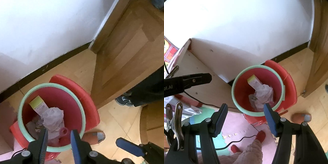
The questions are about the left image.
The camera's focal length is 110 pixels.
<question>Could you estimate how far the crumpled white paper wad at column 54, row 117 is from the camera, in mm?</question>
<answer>426 mm</answer>
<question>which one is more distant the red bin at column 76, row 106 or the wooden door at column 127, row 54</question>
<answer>the wooden door</answer>
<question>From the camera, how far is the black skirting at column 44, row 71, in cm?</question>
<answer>94.0 cm</answer>
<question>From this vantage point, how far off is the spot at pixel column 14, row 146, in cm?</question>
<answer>57.0 cm</answer>
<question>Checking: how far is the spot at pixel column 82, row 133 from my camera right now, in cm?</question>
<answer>35.0 cm</answer>
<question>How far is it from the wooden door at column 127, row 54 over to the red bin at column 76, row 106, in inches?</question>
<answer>18.8 in</answer>
